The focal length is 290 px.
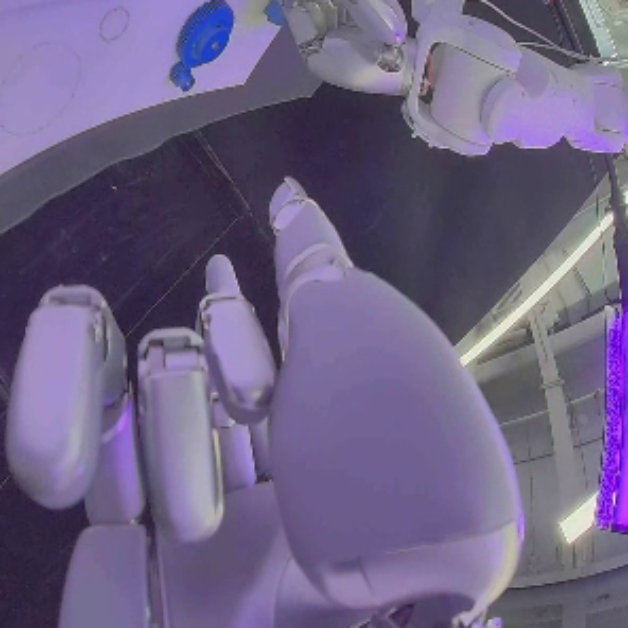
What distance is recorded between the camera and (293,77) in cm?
51.3

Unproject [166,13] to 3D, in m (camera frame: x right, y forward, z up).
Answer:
(-0.113, 0.157, 0.188)

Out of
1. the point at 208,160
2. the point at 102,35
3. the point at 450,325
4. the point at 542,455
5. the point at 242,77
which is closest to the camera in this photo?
the point at 102,35

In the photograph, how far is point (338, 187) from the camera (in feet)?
3.38

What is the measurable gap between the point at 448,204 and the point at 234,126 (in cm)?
85.3

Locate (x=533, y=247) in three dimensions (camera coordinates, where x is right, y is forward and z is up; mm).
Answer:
(1024, 1095, 245)

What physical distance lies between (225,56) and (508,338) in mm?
3464

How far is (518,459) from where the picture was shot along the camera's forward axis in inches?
85.63

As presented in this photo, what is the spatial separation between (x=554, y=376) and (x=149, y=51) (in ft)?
9.58

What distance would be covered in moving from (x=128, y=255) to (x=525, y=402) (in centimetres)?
313.9

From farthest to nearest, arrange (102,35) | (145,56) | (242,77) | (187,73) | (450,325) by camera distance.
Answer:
(450,325)
(242,77)
(187,73)
(145,56)
(102,35)

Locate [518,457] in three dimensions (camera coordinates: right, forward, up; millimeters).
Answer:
(1944, 2191, -1087)

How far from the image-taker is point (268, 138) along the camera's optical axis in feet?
3.10

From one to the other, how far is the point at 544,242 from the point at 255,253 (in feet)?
4.29

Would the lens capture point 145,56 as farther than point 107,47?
Yes

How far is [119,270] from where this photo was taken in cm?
65.8

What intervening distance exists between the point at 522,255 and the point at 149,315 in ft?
4.93

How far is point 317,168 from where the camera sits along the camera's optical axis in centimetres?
99.9

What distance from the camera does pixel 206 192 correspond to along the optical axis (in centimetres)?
89.8

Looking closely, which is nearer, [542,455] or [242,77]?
[242,77]

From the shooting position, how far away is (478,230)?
3.537 ft

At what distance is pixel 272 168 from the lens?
996 mm

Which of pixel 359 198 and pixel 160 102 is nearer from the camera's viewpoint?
pixel 160 102
